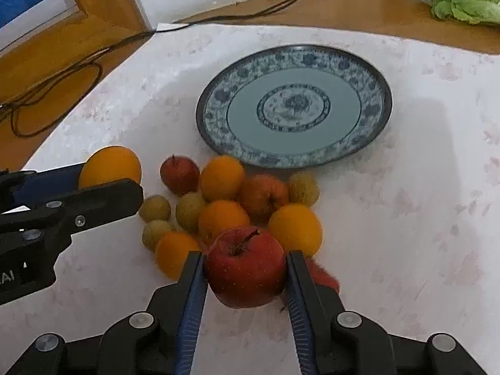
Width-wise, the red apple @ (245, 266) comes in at 0.03 meters.
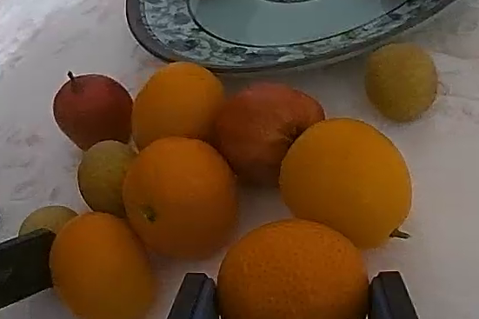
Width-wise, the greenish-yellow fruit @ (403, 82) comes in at 0.02 meters.
